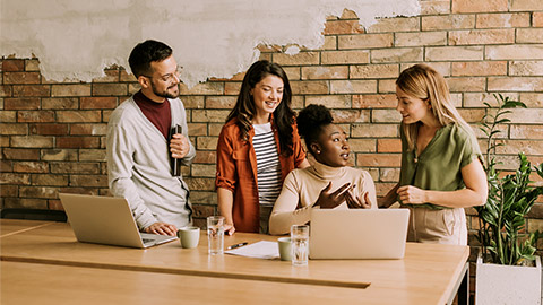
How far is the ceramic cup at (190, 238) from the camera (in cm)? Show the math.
Edges: (177, 235), (200, 235)
Actual size ≈ 8.6 cm
Size in the image = 200 - 177 = 23 px
Focal length ≈ 560 px
Distance from the camera = focal length * actual size / size in the image = 560 * 8.6 / 23 = 209.4 cm
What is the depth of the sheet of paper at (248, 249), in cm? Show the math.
Edges: (225, 251), (279, 253)
Actual size ≈ 20.2 cm
Size in the image = sqrt((279 - 225)^2 + (253 - 251)^2) = 54 px
Distance from the camera = focal length * actual size / size in the image = 560 * 20.2 / 54 = 209.5 cm
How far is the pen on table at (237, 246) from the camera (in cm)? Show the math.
Edges: (226, 248), (248, 242)
Actual size ≈ 8.5 cm
Size in the image = sqrt((248 - 226)^2 + (248 - 242)^2) = 23 px
Distance from the camera = focal length * actual size / size in the image = 560 * 8.5 / 23 = 207.0 cm
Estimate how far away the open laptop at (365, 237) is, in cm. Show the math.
Edges: (309, 234), (407, 234)
Actual size ≈ 32.8 cm
Size in the image = 407 - 309 = 98 px
Distance from the camera = focal length * actual size / size in the image = 560 * 32.8 / 98 = 187.4 cm
